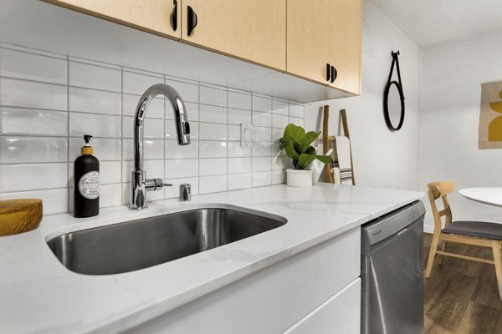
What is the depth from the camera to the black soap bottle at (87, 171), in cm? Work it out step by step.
Edges: (86, 134), (86, 217)
Actual span parallel to the image plane ≈ 25.3 cm
Apparent span = 217 - 134 = 83 px
Focal length ≈ 280 px
Distance from the camera = focal length * actual span / apparent span = 280 * 25.3 / 83 = 85.3 cm
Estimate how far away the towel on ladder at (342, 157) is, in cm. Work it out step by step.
Edges: (342, 136), (343, 184)
Actual span parallel to the image plane ≈ 35.3 cm
Apparent span = sqrt((343 - 342)^2 + (184 - 136)^2) = 48 px
Distance from the camera = focal length * actual span / apparent span = 280 * 35.3 / 48 = 205.9 cm
